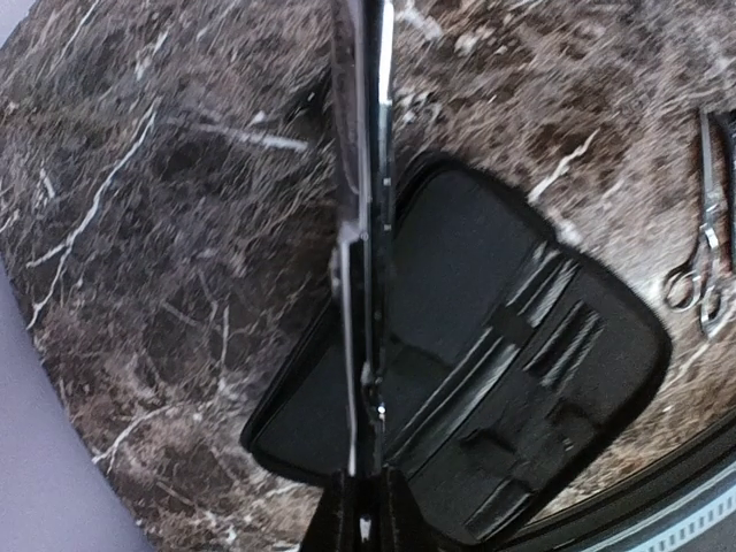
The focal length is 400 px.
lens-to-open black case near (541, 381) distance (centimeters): 22
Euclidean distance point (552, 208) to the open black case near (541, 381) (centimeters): 11
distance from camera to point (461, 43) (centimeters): 21
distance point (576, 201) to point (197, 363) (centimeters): 29
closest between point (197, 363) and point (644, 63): point (644, 63)
